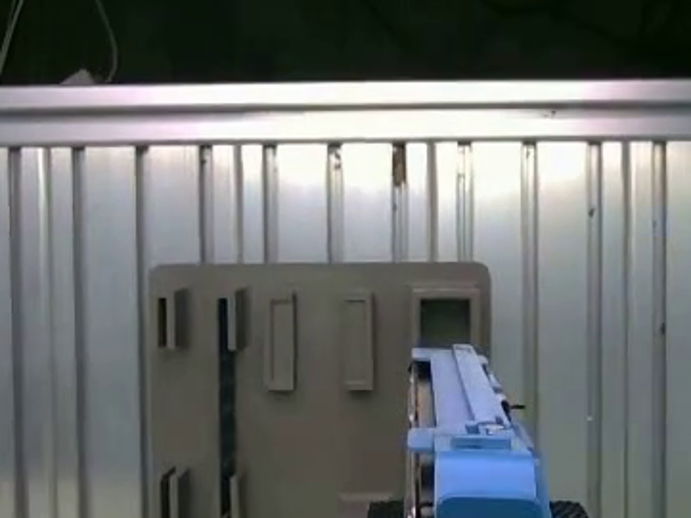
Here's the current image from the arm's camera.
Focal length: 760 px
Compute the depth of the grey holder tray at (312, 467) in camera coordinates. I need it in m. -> Its depth is about 0.470 m.
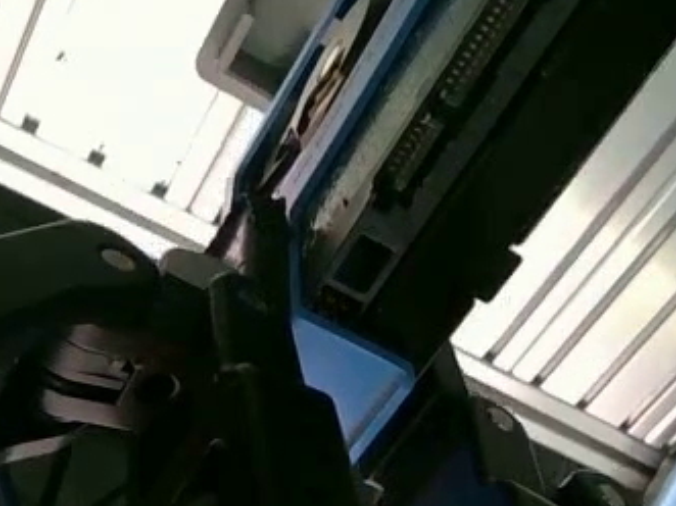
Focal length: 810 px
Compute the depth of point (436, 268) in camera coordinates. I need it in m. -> Its depth is about 0.118 m.
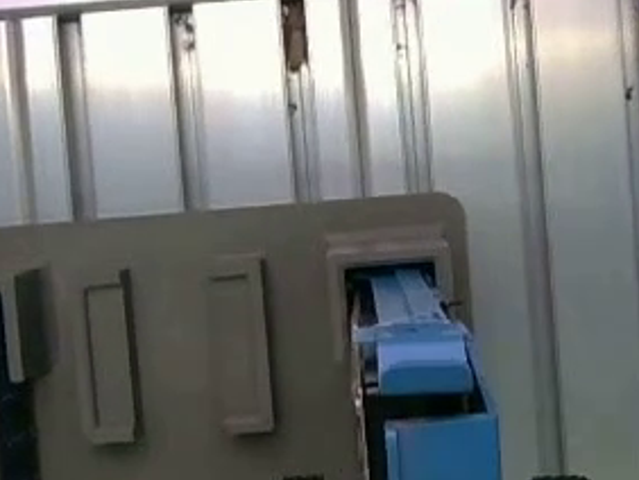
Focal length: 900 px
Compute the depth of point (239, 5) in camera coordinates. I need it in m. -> Its depth is about 0.317 m.
